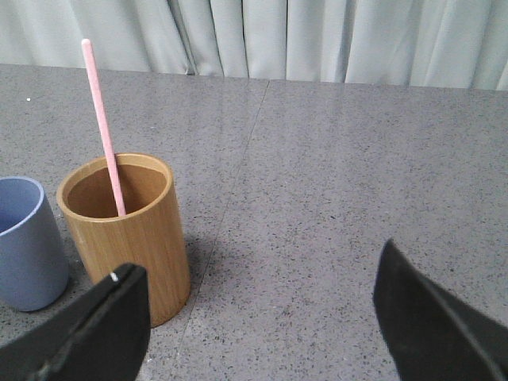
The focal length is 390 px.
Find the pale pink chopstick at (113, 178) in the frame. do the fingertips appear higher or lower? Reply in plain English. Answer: The fingertips are lower in the frame.
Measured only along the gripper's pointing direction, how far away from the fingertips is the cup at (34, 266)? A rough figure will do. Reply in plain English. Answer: 18 centimeters from the fingertips.
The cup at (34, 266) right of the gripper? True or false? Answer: False
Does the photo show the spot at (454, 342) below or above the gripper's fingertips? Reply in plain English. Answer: In the photo, the spot at (454, 342) is below the gripper's fingertips.
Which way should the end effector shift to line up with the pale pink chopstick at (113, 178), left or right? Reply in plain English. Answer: That's left.
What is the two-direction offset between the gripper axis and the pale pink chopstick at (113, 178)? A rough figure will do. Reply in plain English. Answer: Shift 11 centimeters left and 4 centimeters down.
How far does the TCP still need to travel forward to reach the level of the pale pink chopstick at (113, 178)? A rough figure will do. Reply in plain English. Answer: Around 19 centimeters to go.
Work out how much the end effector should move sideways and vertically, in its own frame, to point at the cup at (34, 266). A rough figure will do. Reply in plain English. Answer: Move 18 centimeters left and 11 centimeters down.
